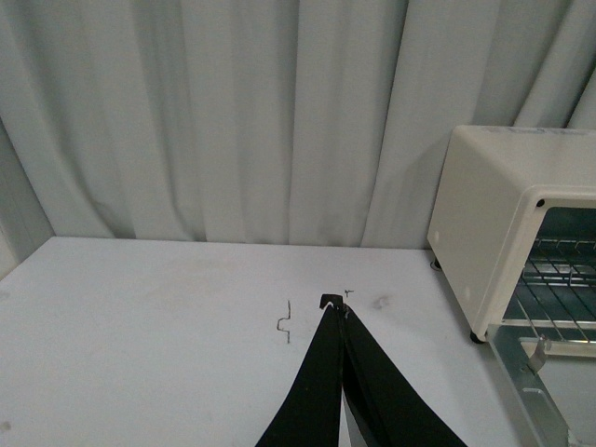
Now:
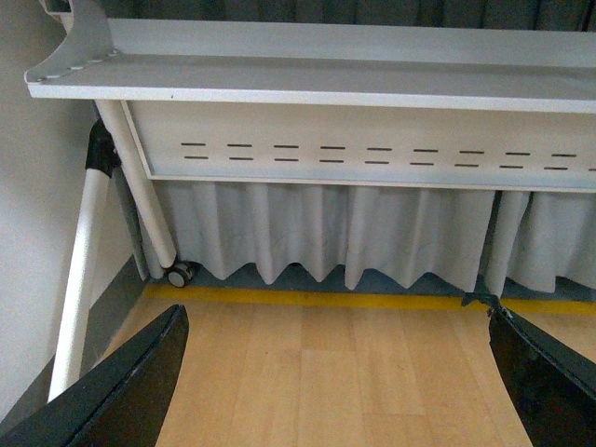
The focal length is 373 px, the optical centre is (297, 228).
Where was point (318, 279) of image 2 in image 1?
hidden
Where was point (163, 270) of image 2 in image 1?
hidden
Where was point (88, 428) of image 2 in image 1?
on the gripper
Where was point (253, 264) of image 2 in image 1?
hidden
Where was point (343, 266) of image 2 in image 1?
hidden
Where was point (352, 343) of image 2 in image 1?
hidden
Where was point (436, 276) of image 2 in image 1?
hidden
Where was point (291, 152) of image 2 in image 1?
hidden
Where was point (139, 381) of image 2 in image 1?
on the gripper
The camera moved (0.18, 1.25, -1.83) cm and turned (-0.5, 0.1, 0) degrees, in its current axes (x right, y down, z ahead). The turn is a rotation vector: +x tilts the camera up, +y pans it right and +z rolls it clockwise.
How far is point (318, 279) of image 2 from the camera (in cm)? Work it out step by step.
In image 1: hidden, so can't triangulate
Depth by eye ≈ 91.6 cm
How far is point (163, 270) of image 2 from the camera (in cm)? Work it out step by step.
In image 1: hidden, so can't triangulate
Depth by eye ≈ 93.9 cm
